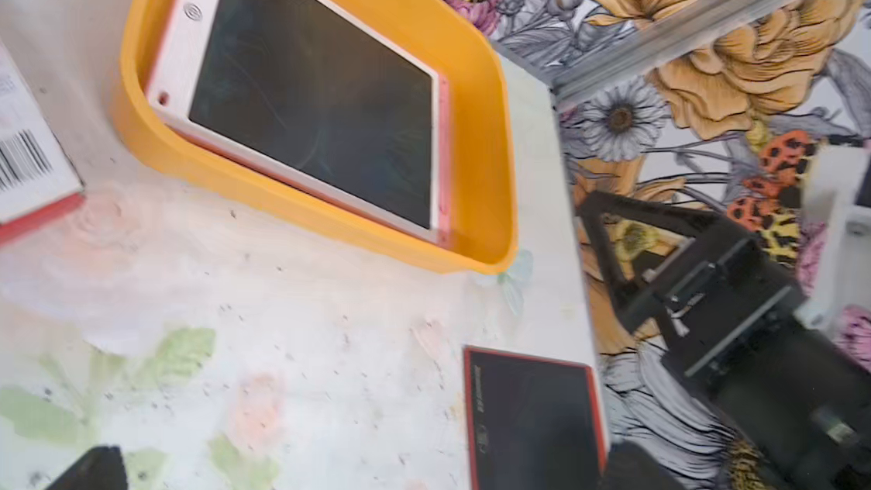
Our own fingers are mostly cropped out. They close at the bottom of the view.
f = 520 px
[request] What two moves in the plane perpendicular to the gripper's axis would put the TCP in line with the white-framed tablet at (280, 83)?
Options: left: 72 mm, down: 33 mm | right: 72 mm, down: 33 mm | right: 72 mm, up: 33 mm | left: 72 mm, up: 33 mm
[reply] left: 72 mm, down: 33 mm
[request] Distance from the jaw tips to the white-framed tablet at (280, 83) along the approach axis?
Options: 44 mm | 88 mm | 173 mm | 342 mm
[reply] 342 mm
